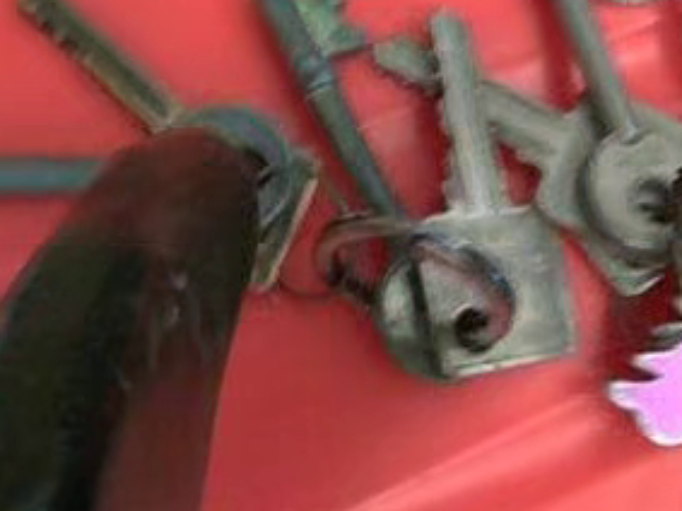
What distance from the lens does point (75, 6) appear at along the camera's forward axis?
0.14 metres

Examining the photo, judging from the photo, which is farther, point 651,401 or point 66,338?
point 651,401

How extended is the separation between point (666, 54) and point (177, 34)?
7.6cm

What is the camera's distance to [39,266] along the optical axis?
0.238 feet

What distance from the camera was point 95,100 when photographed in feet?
0.46

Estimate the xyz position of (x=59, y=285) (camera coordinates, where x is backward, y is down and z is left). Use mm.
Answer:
(-70, 2, 19)

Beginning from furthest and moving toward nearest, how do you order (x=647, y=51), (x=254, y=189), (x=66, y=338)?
(x=647, y=51), (x=254, y=189), (x=66, y=338)

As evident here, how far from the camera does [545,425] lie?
13.6 centimetres

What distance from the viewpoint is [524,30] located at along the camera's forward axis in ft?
0.48

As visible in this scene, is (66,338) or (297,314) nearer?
(66,338)

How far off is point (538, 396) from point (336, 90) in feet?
0.17

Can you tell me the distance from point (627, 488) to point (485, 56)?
67mm

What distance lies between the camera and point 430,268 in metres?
0.13

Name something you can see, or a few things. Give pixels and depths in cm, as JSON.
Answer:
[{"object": "keys", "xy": [483, 268], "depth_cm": 13.3}]

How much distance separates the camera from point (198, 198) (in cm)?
8.6

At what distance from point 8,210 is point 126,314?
0.08 meters

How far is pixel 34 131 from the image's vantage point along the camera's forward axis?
0.14 meters

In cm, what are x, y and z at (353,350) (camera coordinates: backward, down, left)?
(-13.6, 1.3, -0.2)
